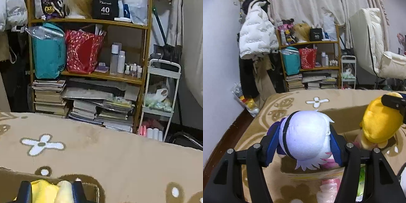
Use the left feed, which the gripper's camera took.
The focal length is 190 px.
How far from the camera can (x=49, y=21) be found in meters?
1.037

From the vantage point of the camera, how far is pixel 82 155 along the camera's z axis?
0.441 m

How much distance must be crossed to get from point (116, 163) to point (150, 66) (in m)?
0.754

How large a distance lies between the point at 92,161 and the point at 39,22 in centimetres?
94.4

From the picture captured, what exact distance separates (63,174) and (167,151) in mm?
308

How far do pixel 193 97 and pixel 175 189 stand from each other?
3.725 feet

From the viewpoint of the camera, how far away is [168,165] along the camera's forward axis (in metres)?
0.457

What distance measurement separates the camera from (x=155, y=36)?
122.8cm

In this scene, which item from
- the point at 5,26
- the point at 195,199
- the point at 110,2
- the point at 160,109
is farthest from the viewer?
the point at 160,109

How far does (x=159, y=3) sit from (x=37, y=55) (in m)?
0.899

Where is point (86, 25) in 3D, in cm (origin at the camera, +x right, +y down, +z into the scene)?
(-6.6, -44.9, 108.2)

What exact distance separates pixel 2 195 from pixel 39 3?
1.051m

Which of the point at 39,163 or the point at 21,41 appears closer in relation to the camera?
the point at 39,163

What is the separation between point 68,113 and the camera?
1243 mm

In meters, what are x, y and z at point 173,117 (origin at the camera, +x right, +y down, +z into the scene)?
(0.565, 0.103, 1.427)

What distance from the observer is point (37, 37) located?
999 mm

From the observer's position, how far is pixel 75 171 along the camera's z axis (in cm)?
38.6

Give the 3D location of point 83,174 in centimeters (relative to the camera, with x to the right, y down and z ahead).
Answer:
(-3.4, 15.2, 38.2)

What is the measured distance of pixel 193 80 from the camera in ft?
2.803

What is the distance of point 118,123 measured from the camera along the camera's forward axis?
49.19 inches

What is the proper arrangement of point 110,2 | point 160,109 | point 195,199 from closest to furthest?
point 195,199 → point 110,2 → point 160,109

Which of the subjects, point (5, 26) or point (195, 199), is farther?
point (5, 26)

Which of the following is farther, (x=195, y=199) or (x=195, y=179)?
(x=195, y=179)
